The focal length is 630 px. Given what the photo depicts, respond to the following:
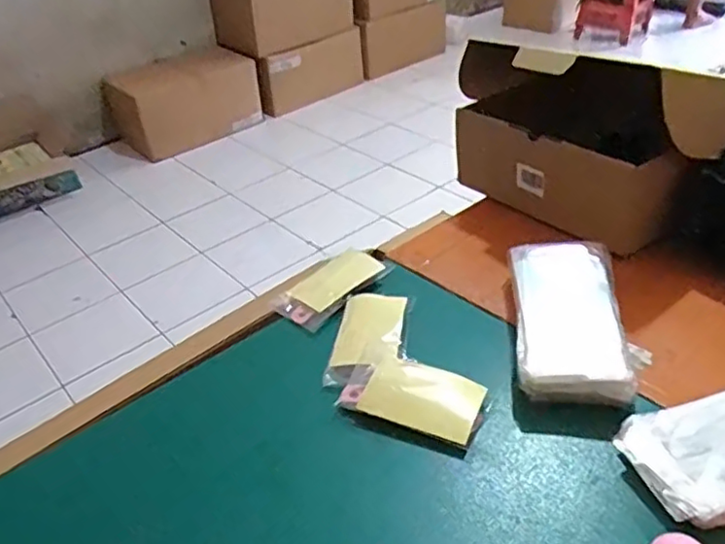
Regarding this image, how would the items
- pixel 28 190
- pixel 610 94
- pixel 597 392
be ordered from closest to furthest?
pixel 597 392, pixel 610 94, pixel 28 190

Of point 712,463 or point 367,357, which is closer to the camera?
point 712,463

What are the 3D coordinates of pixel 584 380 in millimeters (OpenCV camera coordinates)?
(169, 83, 480)

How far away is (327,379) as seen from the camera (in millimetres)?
549

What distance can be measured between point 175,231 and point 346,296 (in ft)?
6.155

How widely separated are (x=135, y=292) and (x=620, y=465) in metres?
1.865

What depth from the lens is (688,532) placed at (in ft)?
1.322

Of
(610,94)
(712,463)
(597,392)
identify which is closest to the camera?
(712,463)

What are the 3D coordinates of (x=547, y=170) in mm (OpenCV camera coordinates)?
(203, -111, 690)

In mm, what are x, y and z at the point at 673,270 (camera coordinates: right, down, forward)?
(310, -1, 627)

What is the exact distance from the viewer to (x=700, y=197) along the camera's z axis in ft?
1.990

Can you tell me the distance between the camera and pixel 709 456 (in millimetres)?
438

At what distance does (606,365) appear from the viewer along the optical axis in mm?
489

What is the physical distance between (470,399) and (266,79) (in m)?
2.563

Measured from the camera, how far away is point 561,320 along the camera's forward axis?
1.729 ft

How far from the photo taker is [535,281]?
0.567 m

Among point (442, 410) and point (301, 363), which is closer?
point (442, 410)

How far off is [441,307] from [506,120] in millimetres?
232

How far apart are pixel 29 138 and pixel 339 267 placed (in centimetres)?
241.2

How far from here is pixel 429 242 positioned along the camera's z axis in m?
0.726

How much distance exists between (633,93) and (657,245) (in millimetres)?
157

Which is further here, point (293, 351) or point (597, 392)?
point (293, 351)

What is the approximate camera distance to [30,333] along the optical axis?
1914 millimetres
